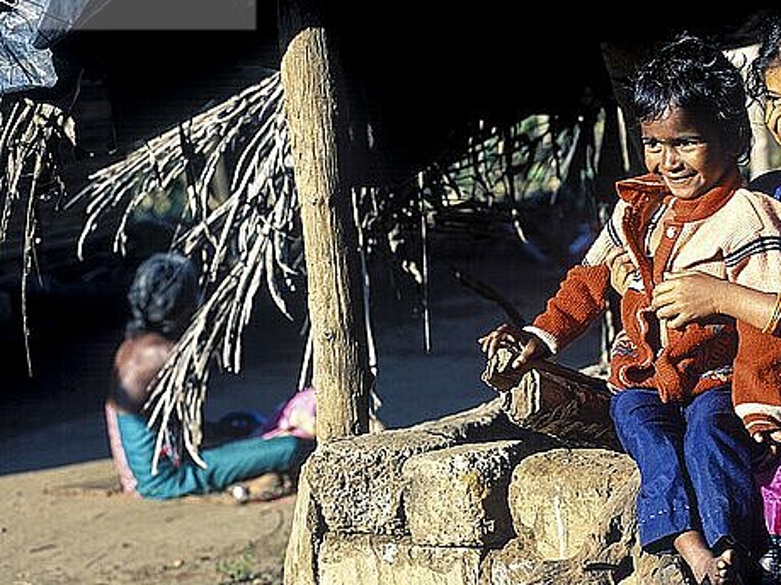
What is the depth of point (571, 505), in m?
3.471
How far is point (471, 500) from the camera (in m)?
3.607
